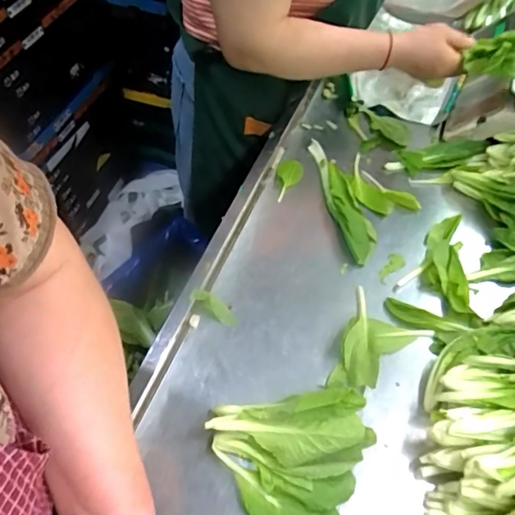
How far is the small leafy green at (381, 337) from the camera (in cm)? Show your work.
Opposite edges: (357, 288), (433, 335)
Actual size: about 10.8 cm
Size in the image = sqrt((433 - 357)^2 + (335 - 288)^2) = 89 px
Focal length: about 490 px
Depth = focal length * actual size / size in the image = 490 * 10.8 / 89 = 59.5 cm
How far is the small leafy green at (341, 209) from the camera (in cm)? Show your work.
Opposite edges: (310, 140), (369, 256)
Actual size: about 19.6 cm
Size in the image = sqrt((369 - 310)^2 + (256 - 140)^2) = 130 px
Depth = focal length * actual size / size in the image = 490 * 19.6 / 130 = 73.9 cm
